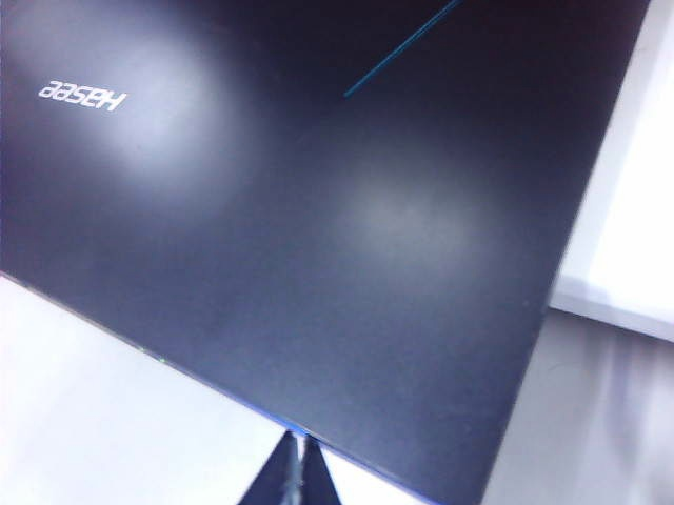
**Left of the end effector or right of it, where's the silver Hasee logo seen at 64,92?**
left

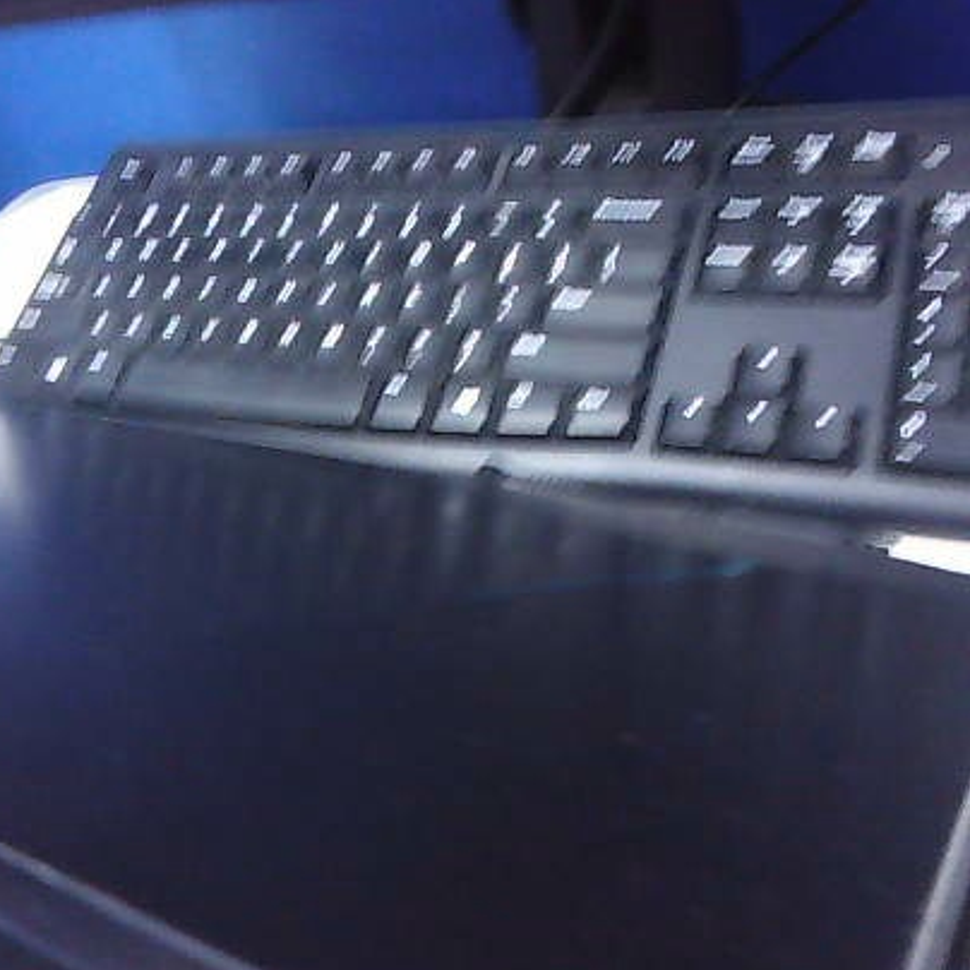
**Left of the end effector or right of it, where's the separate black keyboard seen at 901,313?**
right

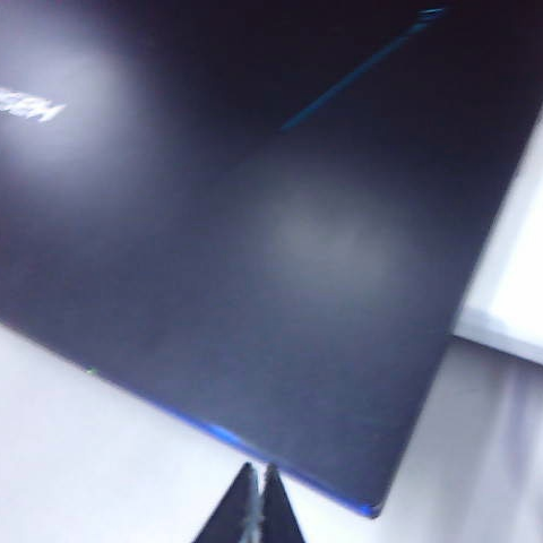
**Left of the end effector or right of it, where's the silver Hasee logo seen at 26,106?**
left

